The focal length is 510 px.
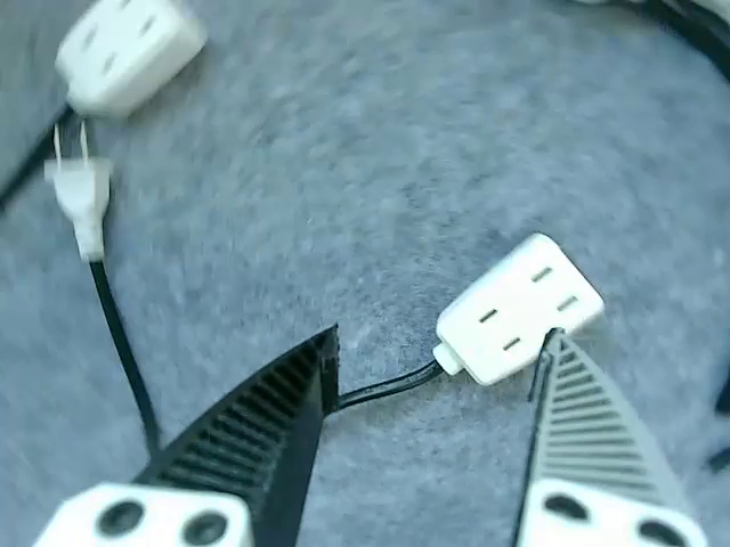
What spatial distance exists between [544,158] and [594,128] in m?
0.02

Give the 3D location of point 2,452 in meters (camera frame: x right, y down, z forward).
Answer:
(-0.169, 0.083, 0.240)

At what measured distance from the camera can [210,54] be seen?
0.634 feet

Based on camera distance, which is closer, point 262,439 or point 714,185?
point 262,439

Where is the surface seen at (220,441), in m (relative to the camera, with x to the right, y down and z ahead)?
(-0.025, 0.029, 0.090)

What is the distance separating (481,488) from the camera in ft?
0.64

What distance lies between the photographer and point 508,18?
170 millimetres

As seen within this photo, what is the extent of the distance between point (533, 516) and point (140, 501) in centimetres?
5.5

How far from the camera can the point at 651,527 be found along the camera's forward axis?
7.1 centimetres

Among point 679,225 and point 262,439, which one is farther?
point 679,225

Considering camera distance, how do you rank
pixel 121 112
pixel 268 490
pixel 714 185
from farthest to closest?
1. pixel 121 112
2. pixel 714 185
3. pixel 268 490

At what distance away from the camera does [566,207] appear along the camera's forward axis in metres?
0.17

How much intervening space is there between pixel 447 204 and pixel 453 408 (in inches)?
3.00

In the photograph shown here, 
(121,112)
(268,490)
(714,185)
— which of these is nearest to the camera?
(268,490)

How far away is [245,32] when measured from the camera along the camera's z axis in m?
0.19

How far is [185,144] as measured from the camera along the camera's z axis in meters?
0.20

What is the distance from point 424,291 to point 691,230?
3.52 inches

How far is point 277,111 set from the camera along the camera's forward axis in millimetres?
191

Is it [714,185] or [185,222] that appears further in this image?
[185,222]

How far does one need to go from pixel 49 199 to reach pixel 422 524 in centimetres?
20.2

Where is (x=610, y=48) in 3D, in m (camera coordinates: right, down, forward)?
(0.079, -0.073, 0.165)

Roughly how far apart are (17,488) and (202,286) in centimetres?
14.1

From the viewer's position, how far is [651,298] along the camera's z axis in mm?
174
